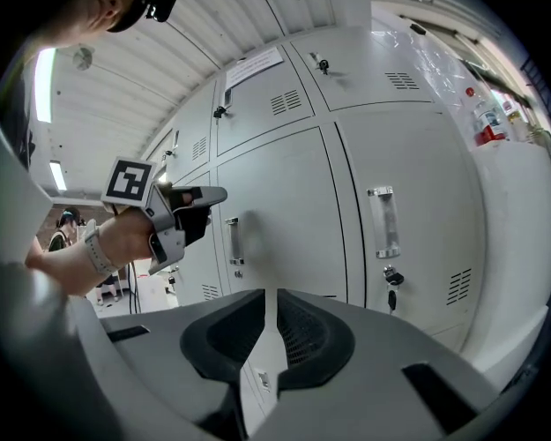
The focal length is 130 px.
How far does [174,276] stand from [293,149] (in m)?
0.57

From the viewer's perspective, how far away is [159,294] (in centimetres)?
117.9

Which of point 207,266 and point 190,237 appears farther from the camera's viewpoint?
point 207,266

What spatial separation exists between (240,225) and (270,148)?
17.7cm

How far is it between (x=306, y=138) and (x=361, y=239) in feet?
0.69

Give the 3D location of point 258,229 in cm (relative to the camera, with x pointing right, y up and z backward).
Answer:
(-3.4, -1.9, -26.8)

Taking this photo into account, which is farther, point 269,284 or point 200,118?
point 200,118

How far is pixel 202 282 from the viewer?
0.34 metres

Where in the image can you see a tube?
(44,85)

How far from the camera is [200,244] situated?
340mm

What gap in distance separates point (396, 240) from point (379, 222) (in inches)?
1.55

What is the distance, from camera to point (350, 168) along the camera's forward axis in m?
0.20

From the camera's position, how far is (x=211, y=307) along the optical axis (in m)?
0.06

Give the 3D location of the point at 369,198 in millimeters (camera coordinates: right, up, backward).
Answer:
(145, 34, -179)

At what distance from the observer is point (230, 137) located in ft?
1.01

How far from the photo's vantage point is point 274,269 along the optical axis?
0.25 metres

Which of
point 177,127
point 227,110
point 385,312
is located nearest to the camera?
point 385,312

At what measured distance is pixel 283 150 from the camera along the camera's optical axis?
250mm
